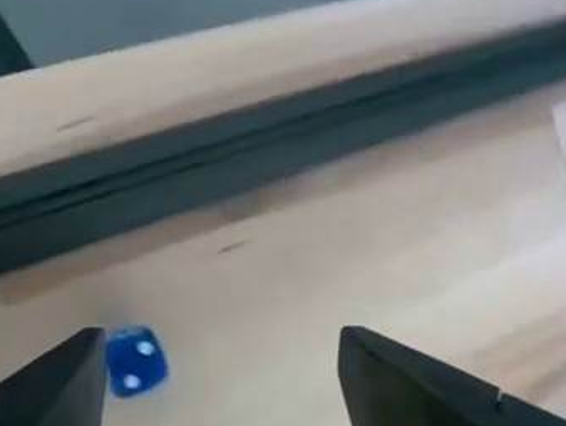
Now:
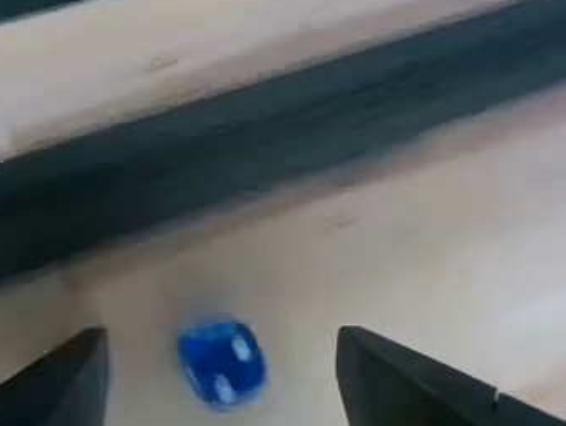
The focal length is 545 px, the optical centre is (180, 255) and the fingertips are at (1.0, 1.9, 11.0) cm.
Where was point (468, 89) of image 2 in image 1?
[332, 138]
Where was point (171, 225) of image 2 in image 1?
[89, 247]
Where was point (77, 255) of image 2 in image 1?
[7, 271]
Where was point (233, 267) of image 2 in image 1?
[142, 281]
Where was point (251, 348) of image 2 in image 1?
[154, 348]
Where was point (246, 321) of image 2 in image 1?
[149, 325]
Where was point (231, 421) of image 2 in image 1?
[138, 410]
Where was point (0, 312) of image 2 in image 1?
out of view
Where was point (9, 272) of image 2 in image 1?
out of view
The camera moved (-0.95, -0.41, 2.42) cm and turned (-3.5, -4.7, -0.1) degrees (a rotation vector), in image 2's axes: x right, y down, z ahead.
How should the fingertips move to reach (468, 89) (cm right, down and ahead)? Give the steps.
Same point in image 1: (332, 138)
Lens distortion: small
Corrected for the turn = (332, 138) rotated by (3.5, 4.7, 0.1) degrees = (384, 99)
Shift in x = 384 - 468 = -84 px
Pixels from centre = 384 - 180 = 204 px
Depth = (focal length * move right - pixels from centre * move ahead) / shift = (545 * (-0.95) - 204 * 2.42) / (-84) = (-517.75 - 493.68) / (-84) = -1011.43 / (-84) = 12.0 cm
Right of the camera = (x - centre x) * depth / focal length = (468 - 180) * 12.0 / 545 = 6.3 cm
Down from the camera = (y - centre y) * depth / focal length = (89 - 255) * 12.0 / 545 = -3.7 cm
From the fingertips = (right, down, depth) - fingertips = (6.3, -3.7, 12.0) - (1.0, 1.9, 11.0) = (5.3, -5.6, 1.0) cm
Would closing now pinch that exact spot? no
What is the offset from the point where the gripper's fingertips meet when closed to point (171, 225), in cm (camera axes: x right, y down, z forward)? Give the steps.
Same point in image 1: (89, 247)
Lens distortion: small
Corrected for the turn = (89, 247) rotated by (3.5, 4.7, 0.1) degrees = (134, 214)
Shift in x = 134 - 171 = -37 px
Pixels from centre = 134 - 180 = -46 px
Depth = (focal length * move right - pixels from centre * move ahead) / shift = (545 * (-0.95) - (-46) * 2.42) / (-37) = (-517.75 - (-111.32)) / (-37) = -406.43 / (-37) = 11.0 cm
Right of the camera = (x - centre x) * depth / focal length = (171 - 180) * 11.0 / 545 = -0.2 cm
Down from the camera = (y - centre y) * depth / focal length = (225 - 255) * 11.0 / 545 = -0.6 cm
From the fingertips = (right, down, depth) - fingertips = (-0.2, -0.6, 11.0) - (1.0, 1.9, 11.0) = (-1.2, -2.5, 0.0) cm
Would closing now pinch that exact spot? no
